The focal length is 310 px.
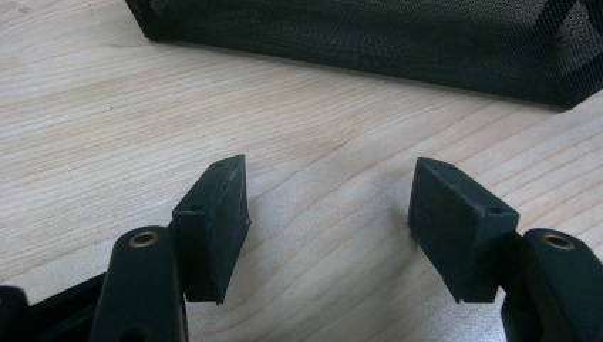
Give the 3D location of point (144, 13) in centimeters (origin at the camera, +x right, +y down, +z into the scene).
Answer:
(-7.0, -7.0, 13.6)

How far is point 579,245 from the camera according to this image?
0.197 ft

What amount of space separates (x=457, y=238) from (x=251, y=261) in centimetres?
6.1

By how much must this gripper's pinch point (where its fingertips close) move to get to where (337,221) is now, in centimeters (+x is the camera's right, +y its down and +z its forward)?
(0.3, 1.0, -0.7)

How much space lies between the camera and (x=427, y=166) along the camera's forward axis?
0.085 meters

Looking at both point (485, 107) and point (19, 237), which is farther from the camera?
point (485, 107)

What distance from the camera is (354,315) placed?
0.304ft

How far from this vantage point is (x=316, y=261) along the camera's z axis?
10.0 cm

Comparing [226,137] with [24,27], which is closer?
[226,137]

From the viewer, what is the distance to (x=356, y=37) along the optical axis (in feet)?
0.409

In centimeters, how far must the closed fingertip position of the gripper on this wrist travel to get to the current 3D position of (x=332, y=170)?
0.9

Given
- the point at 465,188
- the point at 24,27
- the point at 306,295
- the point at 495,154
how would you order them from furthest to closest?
the point at 24,27 → the point at 495,154 → the point at 306,295 → the point at 465,188

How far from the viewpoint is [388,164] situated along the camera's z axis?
0.118 meters

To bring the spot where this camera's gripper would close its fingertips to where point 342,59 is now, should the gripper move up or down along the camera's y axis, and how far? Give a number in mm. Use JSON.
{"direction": "up", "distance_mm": 56}

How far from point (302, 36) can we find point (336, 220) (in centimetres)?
7.8

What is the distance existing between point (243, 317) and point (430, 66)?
0.117m

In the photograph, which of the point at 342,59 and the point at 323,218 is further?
the point at 342,59

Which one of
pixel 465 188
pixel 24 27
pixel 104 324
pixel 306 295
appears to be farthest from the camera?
pixel 24 27

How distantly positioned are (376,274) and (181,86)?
0.364 feet

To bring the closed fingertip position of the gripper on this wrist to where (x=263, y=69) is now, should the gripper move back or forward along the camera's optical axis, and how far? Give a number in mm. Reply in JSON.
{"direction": "forward", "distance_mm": 28}

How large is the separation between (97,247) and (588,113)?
0.650 ft

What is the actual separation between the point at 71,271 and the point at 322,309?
81 mm

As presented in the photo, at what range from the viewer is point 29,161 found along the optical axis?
11.7cm

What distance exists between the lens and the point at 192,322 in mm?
91

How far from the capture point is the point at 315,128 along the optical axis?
12.6 cm

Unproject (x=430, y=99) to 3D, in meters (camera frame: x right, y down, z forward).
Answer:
(0.056, -0.031, 0.133)

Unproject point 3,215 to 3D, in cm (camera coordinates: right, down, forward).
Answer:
(-10.4, 1.5, 10.7)
